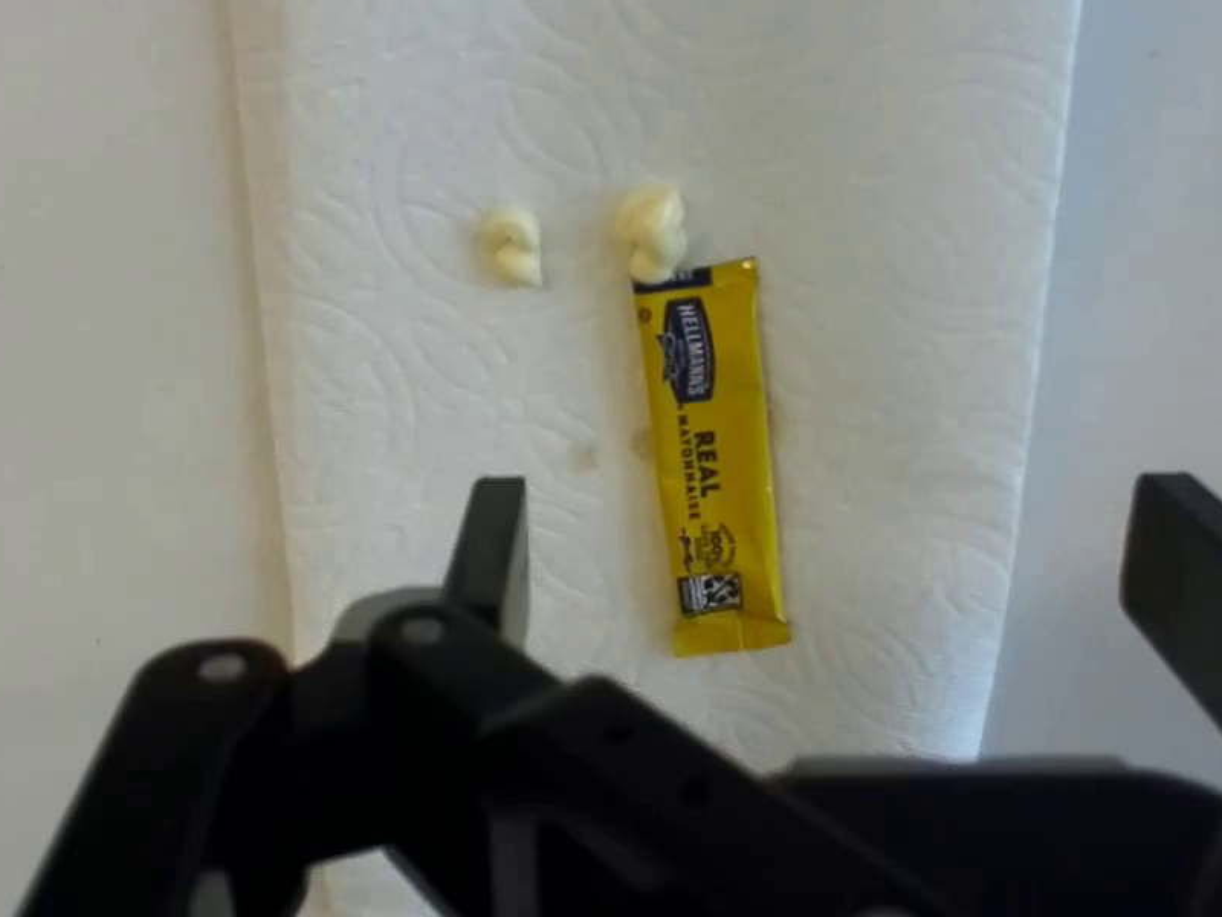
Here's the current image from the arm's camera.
In a 1x2 grid whose cells are indexed by increasing x, which cell contains the folded white paper towel at [846, 48], column 1 or column 0?
=> Column 1.
Which side of the image centre has room free of the folded white paper towel at [846, 48], left or right?
=> Left.
